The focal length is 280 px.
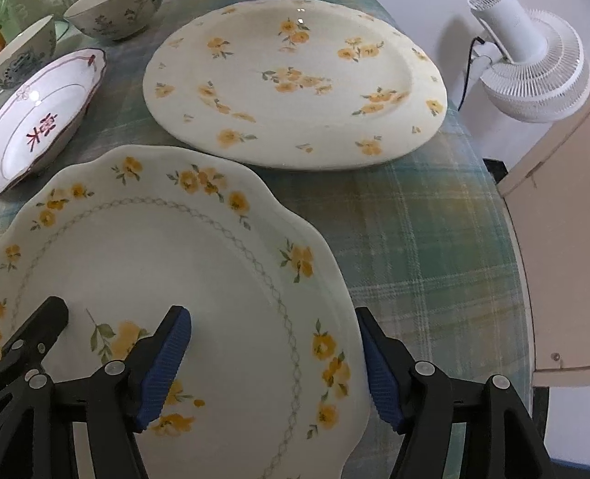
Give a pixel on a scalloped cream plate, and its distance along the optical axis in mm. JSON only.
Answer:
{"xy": [161, 291], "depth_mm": 121}

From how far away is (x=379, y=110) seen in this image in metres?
0.16

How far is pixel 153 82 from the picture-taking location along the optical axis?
0.461 feet

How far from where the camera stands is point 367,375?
0.09 meters

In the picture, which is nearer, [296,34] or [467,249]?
[467,249]

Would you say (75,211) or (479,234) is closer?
(75,211)

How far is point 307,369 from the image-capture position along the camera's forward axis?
101 millimetres

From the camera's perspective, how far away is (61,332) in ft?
0.35

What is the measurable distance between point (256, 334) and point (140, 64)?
10.14 inches

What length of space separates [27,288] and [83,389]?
10.0 centimetres

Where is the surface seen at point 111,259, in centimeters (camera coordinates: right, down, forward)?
(-9.3, 1.0, 12.2)

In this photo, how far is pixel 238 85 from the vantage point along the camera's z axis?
0.573 feet

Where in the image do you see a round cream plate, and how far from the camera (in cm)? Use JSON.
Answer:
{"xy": [294, 79], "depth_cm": 18.2}

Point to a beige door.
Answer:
[582, 217]

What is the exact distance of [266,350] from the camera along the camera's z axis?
11.0 cm

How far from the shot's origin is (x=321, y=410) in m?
0.09

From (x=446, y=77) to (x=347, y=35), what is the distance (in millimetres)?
603

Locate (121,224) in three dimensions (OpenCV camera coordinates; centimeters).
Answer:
(-8.7, -0.8, 12.4)

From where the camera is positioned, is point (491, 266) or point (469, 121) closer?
point (491, 266)

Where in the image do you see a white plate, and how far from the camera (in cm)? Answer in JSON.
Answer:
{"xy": [37, 126], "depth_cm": 16.8}

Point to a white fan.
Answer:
(532, 57)

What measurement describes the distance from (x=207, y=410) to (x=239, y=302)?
5.2 centimetres
